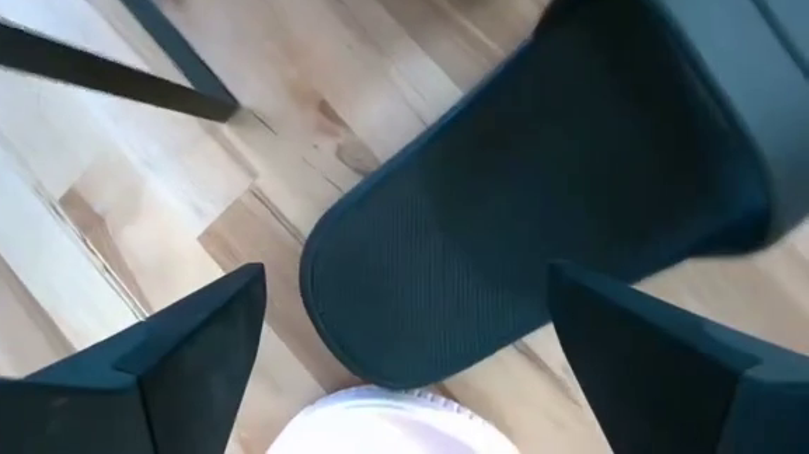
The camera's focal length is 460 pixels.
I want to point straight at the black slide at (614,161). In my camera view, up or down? Pointing the TCP at the black slide at (614,161) means moving it in the image up.
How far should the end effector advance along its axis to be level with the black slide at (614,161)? The along-axis distance from the fingertips to the black slide at (614,161) works out to 5.5 centimetres.
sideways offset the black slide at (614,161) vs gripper I need to move sideways to line up with the black slide at (614,161), and the move is 7.4 centimetres right.
